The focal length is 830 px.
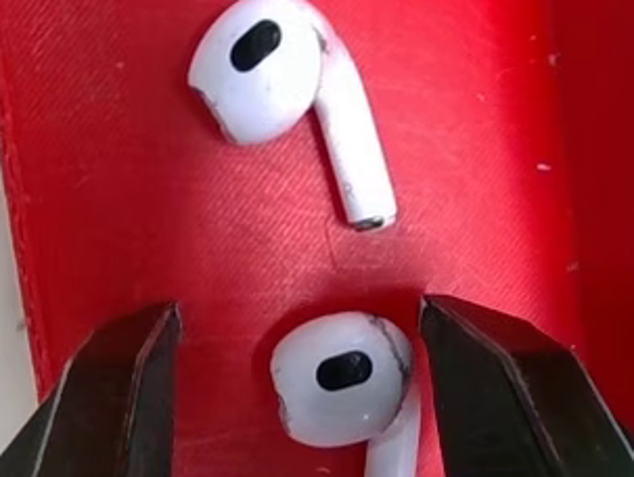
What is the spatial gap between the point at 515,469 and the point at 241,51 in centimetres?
5.5

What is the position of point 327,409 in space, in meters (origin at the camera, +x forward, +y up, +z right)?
(0.104, -0.021, 0.001)

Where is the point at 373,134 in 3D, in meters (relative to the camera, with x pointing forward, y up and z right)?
(0.106, 0.013, 0.007)

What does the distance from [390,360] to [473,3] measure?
49mm

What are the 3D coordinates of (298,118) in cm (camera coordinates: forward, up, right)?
(10.2, 1.5, -0.2)

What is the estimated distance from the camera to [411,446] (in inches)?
4.25

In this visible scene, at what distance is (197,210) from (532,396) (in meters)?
0.050

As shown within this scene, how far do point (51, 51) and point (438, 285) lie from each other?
59mm

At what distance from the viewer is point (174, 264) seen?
0.105 metres

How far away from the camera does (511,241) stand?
11.5 cm

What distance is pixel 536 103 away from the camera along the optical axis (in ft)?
0.380

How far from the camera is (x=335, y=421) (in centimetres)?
10.5

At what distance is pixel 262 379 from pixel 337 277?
17 millimetres

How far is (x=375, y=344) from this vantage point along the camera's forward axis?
4.16 inches

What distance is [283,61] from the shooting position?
0.097 metres

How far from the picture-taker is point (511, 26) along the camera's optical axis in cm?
11.5

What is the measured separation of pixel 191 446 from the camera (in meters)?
0.107

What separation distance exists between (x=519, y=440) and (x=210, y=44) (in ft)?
0.190
